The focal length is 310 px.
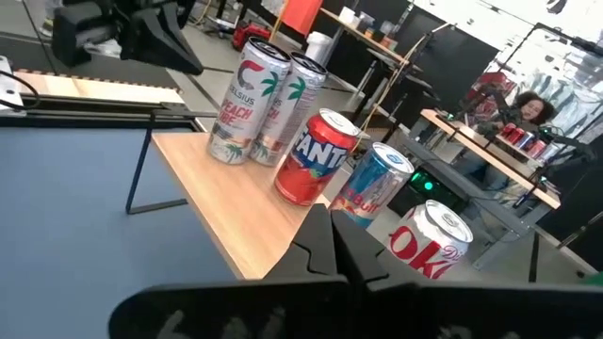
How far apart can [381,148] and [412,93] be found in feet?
10.055

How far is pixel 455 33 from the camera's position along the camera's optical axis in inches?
108.10

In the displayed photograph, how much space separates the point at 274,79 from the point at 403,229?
0.214 meters

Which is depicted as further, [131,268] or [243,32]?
[243,32]

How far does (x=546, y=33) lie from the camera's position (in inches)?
138.41

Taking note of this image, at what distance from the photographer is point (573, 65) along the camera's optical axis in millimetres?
3380

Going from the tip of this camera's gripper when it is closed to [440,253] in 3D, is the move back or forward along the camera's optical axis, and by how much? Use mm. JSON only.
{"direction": "forward", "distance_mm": 167}

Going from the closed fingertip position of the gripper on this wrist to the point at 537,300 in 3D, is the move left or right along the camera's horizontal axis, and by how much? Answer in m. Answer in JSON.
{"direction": "right", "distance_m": 0.017}

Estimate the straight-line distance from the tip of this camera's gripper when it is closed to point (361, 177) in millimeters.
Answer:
224

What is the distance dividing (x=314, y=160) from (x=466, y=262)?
8.638ft

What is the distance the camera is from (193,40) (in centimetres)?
370.8

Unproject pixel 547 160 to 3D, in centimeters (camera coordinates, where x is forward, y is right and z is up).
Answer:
(249.1, 199.8, 8.6)

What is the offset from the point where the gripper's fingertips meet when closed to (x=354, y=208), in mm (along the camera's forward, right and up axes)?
(226, 43, -23)

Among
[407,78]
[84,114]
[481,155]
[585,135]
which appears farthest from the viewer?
[585,135]

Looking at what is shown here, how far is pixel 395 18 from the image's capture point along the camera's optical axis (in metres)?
3.880

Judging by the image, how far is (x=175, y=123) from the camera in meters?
0.666

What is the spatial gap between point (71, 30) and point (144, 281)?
11.36 inches

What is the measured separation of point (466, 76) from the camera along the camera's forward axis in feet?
9.567

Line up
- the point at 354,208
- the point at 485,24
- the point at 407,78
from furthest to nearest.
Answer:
1. the point at 485,24
2. the point at 407,78
3. the point at 354,208

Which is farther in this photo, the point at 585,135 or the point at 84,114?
the point at 585,135

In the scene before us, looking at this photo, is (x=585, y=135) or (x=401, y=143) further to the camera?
(x=585, y=135)

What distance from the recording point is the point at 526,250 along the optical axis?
328.1 centimetres

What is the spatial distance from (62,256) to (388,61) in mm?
3182

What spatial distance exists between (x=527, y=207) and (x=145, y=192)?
285.9 centimetres

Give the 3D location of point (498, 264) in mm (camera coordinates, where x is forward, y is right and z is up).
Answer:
(2727, 1743, -840)

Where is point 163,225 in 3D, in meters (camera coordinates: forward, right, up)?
(0.464, -0.217, -0.083)

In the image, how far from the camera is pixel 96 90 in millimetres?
638
